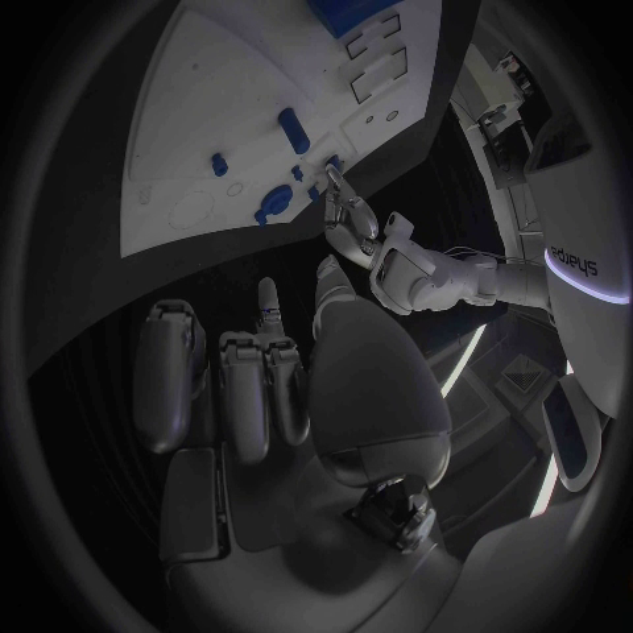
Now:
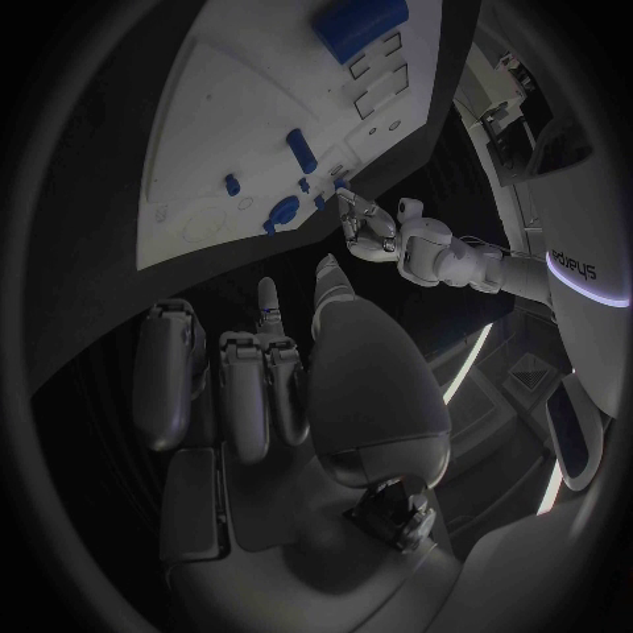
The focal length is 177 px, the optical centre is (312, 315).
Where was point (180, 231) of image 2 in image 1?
[165, 216]
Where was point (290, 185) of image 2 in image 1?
[283, 172]
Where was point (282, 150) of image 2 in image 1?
[274, 131]
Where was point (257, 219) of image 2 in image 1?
[248, 208]
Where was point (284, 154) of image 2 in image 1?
[275, 136]
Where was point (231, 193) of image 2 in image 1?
[218, 173]
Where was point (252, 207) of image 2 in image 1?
[242, 194]
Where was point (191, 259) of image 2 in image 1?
[179, 248]
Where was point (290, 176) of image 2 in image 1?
[283, 162]
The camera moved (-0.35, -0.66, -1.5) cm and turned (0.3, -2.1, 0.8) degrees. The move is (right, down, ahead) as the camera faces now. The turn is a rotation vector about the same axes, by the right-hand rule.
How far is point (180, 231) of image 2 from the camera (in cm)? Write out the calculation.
Match in image 1: (165, 216)
Lens distortion: too large to triangulate
Depth by eye ≈ 17.3 cm
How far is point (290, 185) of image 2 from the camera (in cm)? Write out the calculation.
Match in image 1: (283, 172)
Lens distortion: too large to triangulate
Depth by eye ≈ 25.7 cm
